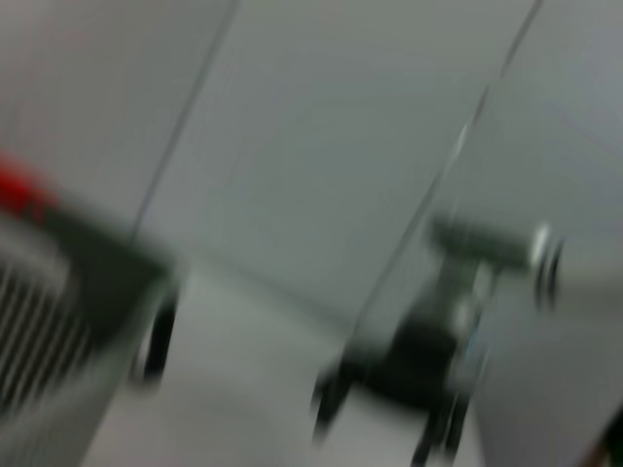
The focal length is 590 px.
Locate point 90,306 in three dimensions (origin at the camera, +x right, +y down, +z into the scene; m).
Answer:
(-0.144, 0.047, 0.401)

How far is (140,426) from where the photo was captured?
1.504 feet

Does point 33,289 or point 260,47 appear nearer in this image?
point 33,289

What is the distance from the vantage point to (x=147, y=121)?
87.3 centimetres

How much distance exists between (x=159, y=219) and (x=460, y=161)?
47.3 cm

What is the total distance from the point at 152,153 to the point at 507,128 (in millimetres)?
517

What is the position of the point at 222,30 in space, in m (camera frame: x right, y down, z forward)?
(-0.119, -0.298, 0.859)

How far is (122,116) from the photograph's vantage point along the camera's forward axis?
0.85 metres

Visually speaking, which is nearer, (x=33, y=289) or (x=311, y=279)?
(x=33, y=289)

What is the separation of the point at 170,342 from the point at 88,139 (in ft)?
1.31

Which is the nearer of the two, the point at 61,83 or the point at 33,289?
the point at 33,289

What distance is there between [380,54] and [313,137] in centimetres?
14.8

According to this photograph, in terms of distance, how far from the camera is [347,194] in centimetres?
88.9

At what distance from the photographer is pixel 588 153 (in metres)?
0.81

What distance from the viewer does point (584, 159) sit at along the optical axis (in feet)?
2.67

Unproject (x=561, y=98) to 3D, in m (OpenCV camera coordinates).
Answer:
(0.341, -0.185, 0.800)

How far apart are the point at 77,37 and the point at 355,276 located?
517mm

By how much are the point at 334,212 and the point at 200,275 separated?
248 mm

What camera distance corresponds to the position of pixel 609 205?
2.692 feet

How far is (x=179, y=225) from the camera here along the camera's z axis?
936mm

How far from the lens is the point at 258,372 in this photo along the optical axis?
23.79 inches
